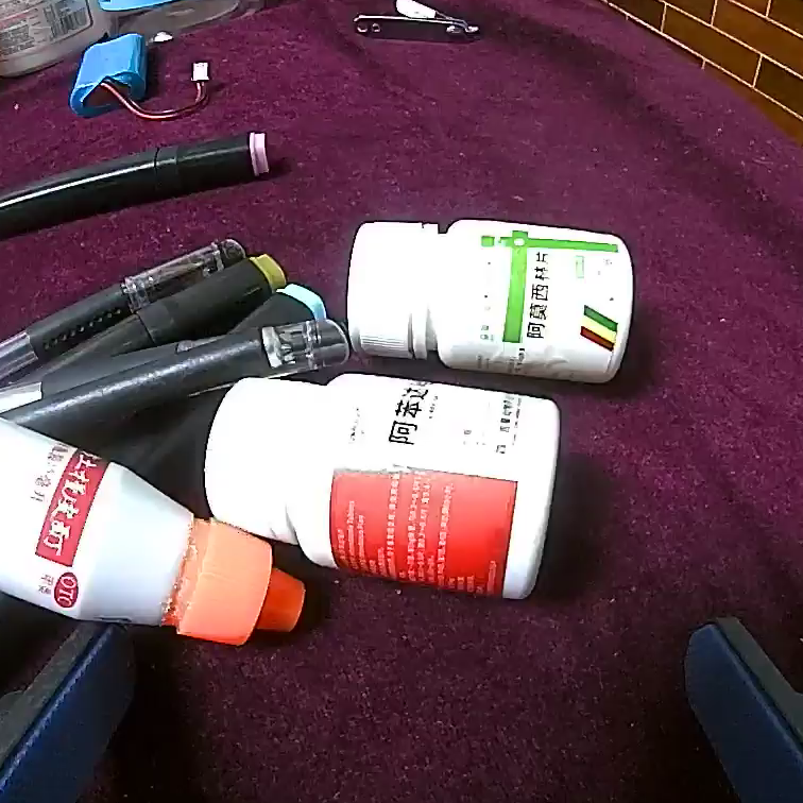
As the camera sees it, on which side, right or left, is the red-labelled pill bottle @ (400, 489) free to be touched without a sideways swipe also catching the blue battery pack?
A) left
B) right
B
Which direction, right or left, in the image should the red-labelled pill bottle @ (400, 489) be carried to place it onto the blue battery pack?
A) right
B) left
B
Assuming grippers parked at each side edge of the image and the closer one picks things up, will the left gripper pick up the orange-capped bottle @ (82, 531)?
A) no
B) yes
B
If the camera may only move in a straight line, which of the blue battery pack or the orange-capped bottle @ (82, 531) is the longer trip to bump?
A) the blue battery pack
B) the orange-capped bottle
A
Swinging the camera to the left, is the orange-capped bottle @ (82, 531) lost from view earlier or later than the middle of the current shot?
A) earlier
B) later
B
